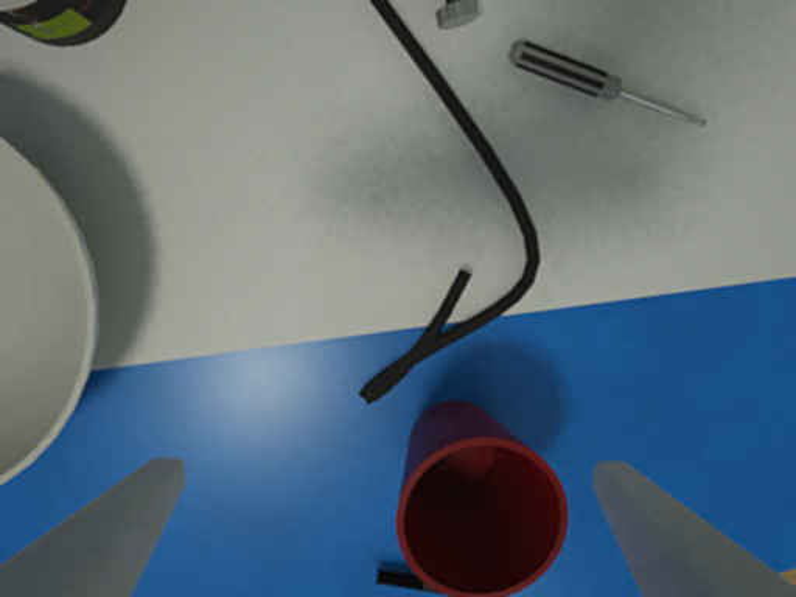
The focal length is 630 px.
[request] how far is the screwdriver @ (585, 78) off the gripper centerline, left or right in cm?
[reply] 8.9 cm to the right
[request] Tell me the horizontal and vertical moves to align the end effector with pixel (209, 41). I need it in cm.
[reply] 8.4 cm to the left, 11.0 cm up
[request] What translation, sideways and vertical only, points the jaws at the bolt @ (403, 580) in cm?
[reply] 0.6 cm to the right, 15.2 cm down
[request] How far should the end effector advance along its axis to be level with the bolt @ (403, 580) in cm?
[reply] 14.7 cm
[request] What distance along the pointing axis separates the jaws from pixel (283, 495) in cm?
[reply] 16.1 cm
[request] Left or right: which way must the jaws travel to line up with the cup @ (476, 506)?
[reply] right
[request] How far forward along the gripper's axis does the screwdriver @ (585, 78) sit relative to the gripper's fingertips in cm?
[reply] 18.3 cm
